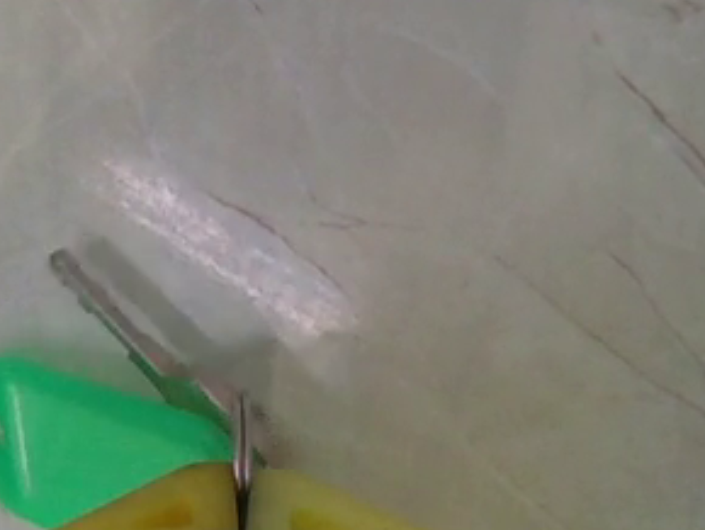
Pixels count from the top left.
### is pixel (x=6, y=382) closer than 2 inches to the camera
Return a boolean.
False

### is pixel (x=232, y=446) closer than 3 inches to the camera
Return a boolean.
False

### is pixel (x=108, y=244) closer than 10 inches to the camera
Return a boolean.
True

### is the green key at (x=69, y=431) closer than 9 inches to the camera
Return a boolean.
True

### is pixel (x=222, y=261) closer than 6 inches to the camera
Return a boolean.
True

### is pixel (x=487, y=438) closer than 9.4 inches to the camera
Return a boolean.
True

